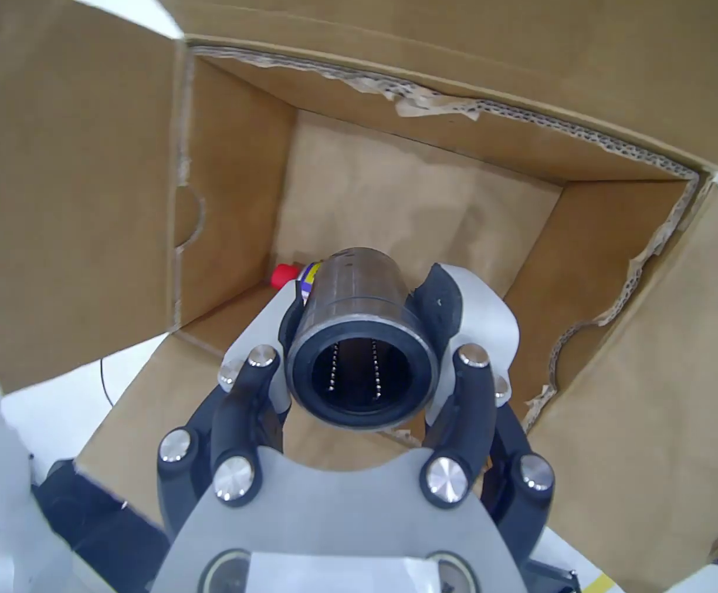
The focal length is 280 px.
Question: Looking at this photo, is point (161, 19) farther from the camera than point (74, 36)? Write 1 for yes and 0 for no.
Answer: 1

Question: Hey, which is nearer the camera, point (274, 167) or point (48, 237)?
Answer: point (48, 237)

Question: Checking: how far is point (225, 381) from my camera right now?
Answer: 3.4in

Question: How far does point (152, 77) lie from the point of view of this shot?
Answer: 6.0in

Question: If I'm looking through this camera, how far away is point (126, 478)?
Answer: 6.9in

